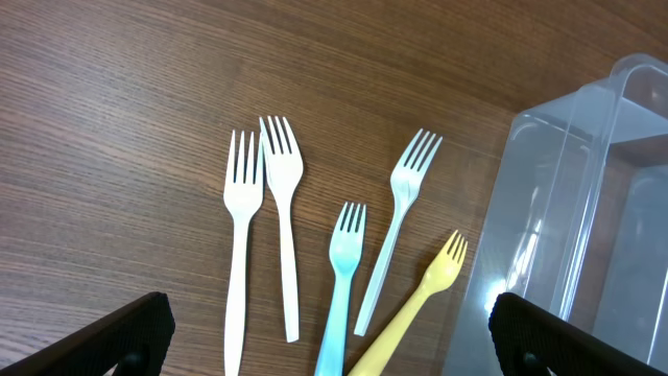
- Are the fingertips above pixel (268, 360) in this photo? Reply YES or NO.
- YES.
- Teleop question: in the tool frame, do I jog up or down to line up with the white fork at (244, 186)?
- Down.
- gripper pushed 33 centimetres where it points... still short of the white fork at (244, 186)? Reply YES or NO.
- NO.
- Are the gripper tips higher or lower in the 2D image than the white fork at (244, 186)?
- Lower.
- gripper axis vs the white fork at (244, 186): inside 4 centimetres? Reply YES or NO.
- NO.
